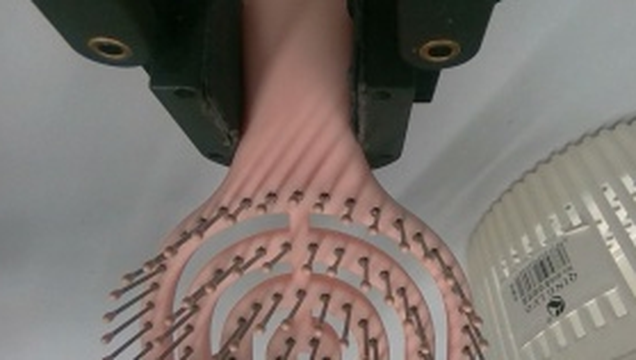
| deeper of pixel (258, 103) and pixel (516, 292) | Pixel (516, 292). |
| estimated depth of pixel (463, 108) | 206 mm. |
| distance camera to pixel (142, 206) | 246 mm. |
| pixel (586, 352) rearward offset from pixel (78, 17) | 99 mm. |
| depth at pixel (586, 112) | 208 mm. |
